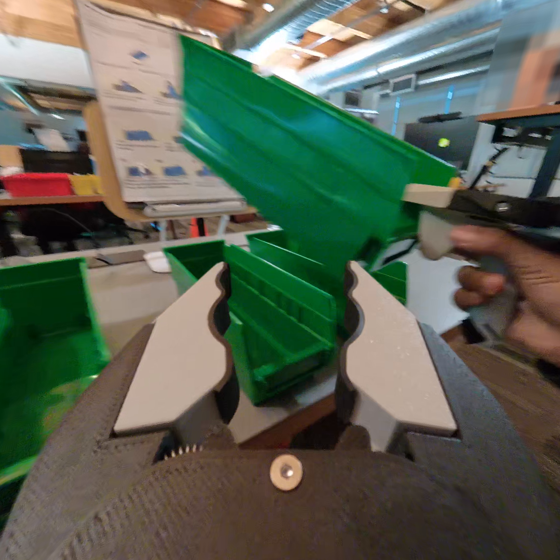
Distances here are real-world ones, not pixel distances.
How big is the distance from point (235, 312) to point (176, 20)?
628.5cm

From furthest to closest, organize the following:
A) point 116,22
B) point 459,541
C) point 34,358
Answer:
point 116,22, point 34,358, point 459,541

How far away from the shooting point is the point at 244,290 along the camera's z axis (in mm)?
434

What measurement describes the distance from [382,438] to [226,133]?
284mm

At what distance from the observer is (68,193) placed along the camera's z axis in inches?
63.42

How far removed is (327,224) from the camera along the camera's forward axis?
0.737 feet

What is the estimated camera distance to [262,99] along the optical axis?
23.6cm

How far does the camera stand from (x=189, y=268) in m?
0.465

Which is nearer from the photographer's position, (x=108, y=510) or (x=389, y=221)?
(x=108, y=510)

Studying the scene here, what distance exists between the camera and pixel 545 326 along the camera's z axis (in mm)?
182

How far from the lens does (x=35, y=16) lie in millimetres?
4690

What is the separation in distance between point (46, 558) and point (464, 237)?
9.87 inches

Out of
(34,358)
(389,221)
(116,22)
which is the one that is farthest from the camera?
(116,22)

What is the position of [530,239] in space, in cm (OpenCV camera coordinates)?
(17.6, -2.8, 18.2)

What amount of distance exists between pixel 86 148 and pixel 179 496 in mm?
4717

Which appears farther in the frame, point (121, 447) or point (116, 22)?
point (116, 22)

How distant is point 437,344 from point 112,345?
0.403 meters

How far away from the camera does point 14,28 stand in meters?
4.892

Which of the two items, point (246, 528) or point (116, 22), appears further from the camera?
point (116, 22)

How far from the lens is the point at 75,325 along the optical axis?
0.404 meters

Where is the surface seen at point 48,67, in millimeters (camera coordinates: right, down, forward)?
(-4214, -3874, 5262)

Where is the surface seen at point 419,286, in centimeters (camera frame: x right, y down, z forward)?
(29.2, 1.5, 54.7)
